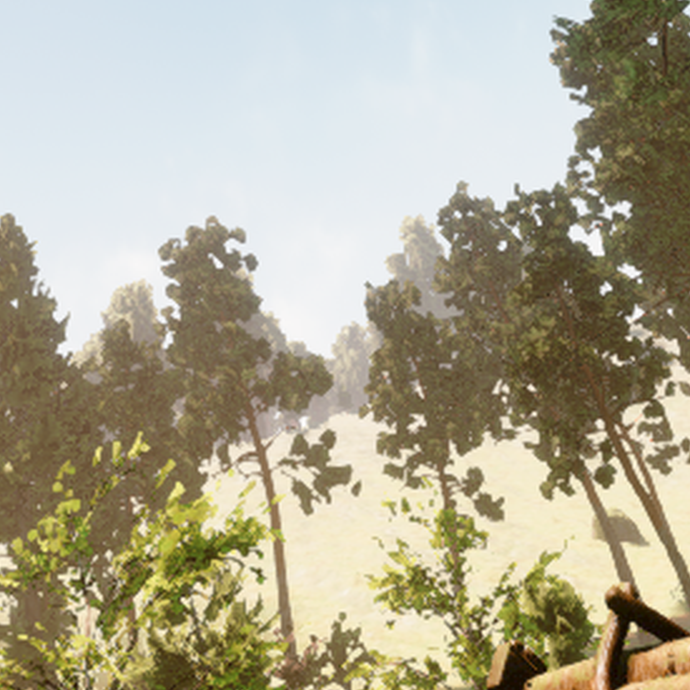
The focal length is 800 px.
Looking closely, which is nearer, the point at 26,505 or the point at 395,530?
the point at 26,505

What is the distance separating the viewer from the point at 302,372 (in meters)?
55.4

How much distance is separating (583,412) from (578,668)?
1389 inches

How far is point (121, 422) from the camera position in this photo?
51.6 m

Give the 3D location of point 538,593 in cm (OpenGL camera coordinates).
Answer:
(560, -675, -2509)

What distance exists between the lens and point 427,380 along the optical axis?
52012 millimetres

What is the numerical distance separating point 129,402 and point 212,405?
18.3 feet

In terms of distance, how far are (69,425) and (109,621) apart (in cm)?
3088

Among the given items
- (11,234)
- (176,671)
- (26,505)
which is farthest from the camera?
(11,234)

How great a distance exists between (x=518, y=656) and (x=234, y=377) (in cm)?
4800

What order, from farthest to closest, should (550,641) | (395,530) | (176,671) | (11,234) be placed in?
(395,530) → (11,234) → (176,671) → (550,641)

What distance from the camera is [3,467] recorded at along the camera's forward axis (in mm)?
44583

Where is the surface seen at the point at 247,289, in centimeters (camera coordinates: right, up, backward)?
(-619, 394, -5199)

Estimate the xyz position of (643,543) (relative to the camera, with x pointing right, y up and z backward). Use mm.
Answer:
(26901, -16711, -76959)

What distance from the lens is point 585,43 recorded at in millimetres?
39823

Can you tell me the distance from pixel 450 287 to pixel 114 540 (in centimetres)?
2688

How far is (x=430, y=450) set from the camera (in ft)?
162

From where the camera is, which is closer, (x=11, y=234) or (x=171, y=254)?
(x=11, y=234)

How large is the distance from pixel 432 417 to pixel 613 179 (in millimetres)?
17937

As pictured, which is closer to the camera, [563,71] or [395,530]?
[563,71]

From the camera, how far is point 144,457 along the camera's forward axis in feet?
170

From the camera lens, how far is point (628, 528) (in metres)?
76.6

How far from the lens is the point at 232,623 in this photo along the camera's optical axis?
3076cm
